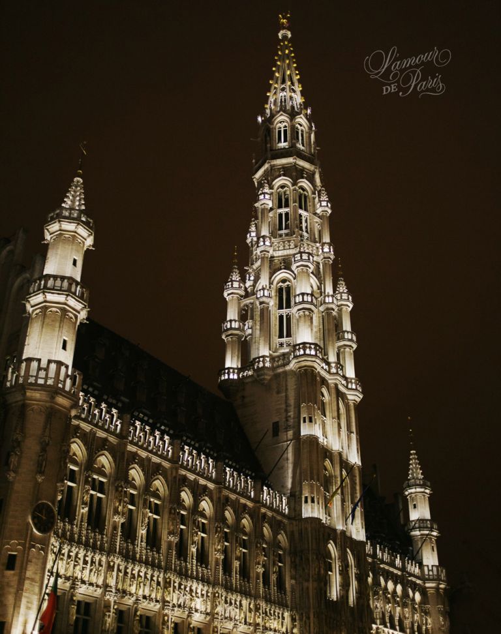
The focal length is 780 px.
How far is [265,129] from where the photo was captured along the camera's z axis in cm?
7900

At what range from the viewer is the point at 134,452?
1718 inches

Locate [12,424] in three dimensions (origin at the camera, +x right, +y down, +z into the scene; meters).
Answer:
(-11.43, 5.19, 37.44)

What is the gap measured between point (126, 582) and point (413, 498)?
140ft

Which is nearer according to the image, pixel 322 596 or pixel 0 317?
pixel 0 317

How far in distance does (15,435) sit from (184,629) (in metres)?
15.5

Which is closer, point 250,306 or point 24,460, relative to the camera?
point 24,460

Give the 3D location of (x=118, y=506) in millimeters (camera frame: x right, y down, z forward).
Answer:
(-6961, 9986, 41031)

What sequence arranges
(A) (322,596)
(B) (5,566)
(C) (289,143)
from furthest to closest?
(C) (289,143) > (A) (322,596) > (B) (5,566)

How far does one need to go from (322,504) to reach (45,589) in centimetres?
2574

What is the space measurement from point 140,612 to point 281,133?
5110 centimetres

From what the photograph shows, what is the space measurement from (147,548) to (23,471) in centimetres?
990

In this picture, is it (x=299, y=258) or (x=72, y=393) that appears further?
(x=299, y=258)

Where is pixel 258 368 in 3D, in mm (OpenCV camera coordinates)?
(651, 4086, 62125)

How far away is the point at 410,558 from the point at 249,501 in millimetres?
27965

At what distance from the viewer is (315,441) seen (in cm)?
5709

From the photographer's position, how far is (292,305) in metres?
65.2

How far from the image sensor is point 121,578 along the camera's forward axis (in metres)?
39.9

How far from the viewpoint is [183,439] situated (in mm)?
50750

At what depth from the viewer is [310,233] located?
7206 cm

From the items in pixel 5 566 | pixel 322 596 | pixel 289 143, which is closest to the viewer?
pixel 5 566

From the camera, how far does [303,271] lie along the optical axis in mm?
65250

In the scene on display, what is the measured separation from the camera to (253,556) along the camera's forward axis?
50.4 meters
